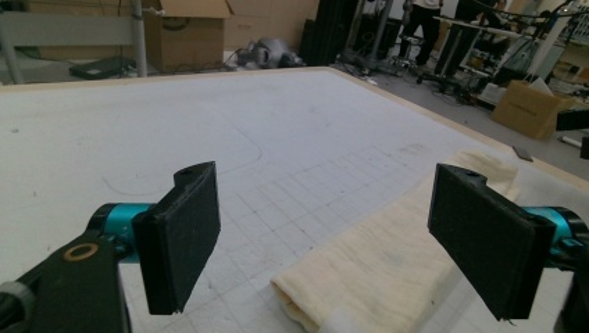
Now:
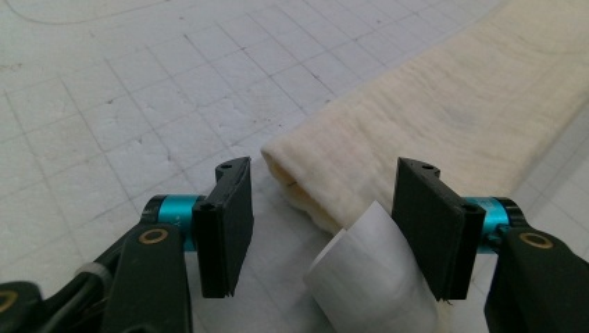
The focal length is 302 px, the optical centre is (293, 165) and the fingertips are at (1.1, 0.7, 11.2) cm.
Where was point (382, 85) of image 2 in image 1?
[344, 238]
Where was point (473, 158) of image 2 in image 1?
[402, 284]
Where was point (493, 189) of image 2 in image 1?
[415, 302]
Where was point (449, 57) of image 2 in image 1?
[385, 219]
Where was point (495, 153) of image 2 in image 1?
[414, 280]
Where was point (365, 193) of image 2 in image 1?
[335, 304]
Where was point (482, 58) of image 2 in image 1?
[406, 220]
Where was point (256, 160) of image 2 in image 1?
[266, 288]
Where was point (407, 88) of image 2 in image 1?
[360, 239]
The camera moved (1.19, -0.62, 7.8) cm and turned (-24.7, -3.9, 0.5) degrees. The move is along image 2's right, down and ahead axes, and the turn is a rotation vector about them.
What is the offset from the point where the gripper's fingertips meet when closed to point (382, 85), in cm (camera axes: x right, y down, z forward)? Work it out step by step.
Same point in image 1: (344, 238)
Lens distortion: small
Corrected for the turn = (344, 238) rotated by (24.7, 3.9, -0.5) degrees = (365, 105)
Shift in y = 105 - 85 = 20 px
Pixels from centre = 105 - 165 = -60 px
Depth = (focal length * move down - pixels from centre * move ahead) / shift = (302 * (-0.62) - (-60) * 7.8) / 20 = (-187.24 - (-468)) / 20 = 280.76 / 20 = 14.0 cm
Right of the camera = (x - centre x) * depth / focal length = (382 - 293) * 14.0 / 302 = 4.1 cm
Down from the camera = (y - centre y) * depth / focal length = (85 - 165) * 14.0 / 302 = -3.7 cm
Offset = (right, down, depth) - fingertips = (4.1, -3.7, 14.0) - (1.1, 0.7, 11.2) = (3.0, -4.4, 2.8) cm
Between the fingers? no
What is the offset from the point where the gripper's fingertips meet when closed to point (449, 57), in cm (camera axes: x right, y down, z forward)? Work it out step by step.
Same point in image 1: (385, 219)
Lens distortion: small
Corrected for the turn = (385, 219) rotated by (24.7, 3.9, -0.5) degrees = (410, 85)
Shift in x = 410 - 449 = -39 px
Pixels from centre = 410 - 293 = 117 px
Depth = (focal length * move right - pixels from centre * move ahead) / shift = (302 * 1.19 - 117 * 7.8) / (-39) = (359.38 - 912.6) / (-39) = -553.22 / (-39) = 14.2 cm
Right of the camera = (x - centre x) * depth / focal length = (449 - 293) * 14.2 / 302 = 7.3 cm
Down from the camera = (y - centre y) * depth / focal length = (57 - 165) * 14.2 / 302 = -5.1 cm
Offset = (right, down, depth) - fingertips = (7.3, -5.1, 14.2) - (1.1, 0.7, 11.2) = (6.2, -5.8, 3.0) cm
Between the fingers? no
